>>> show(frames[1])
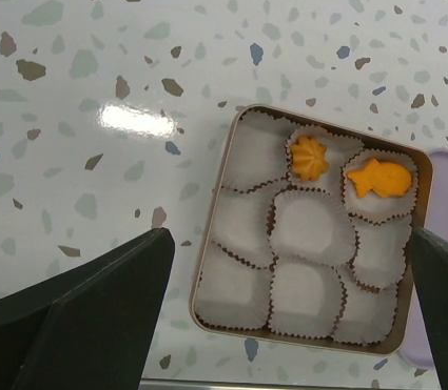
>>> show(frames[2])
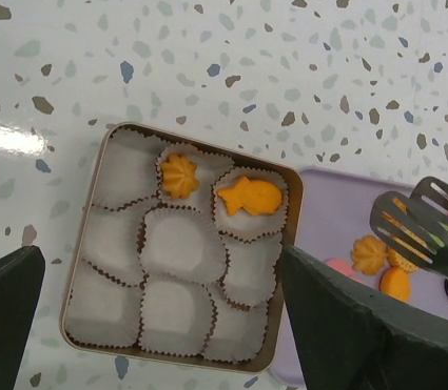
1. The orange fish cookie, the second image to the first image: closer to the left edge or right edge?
Right edge.
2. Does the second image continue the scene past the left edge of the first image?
No.
